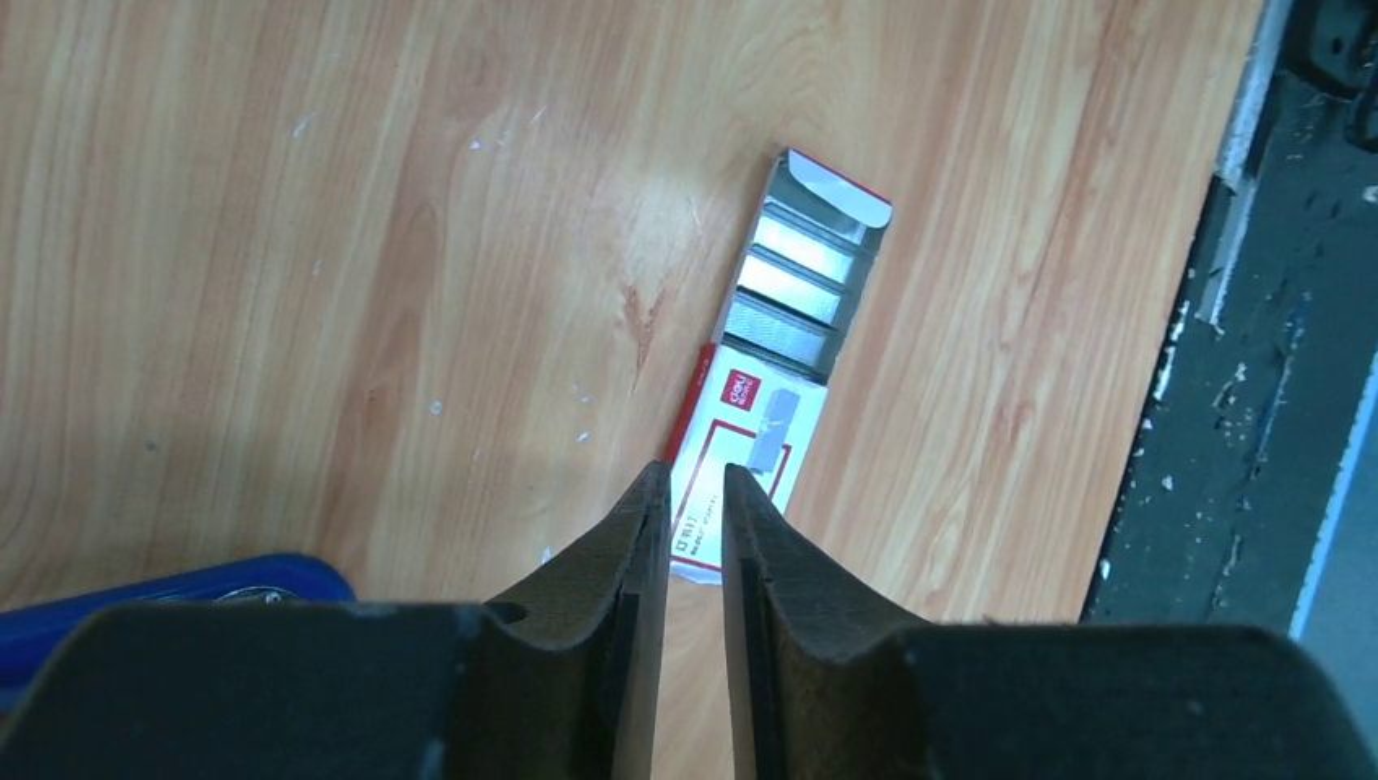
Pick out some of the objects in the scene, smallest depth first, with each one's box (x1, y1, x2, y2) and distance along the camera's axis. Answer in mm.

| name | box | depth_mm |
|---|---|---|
| blue plastic object | [0, 554, 354, 712] | 166 |
| red and white box | [665, 150, 892, 583] | 204 |

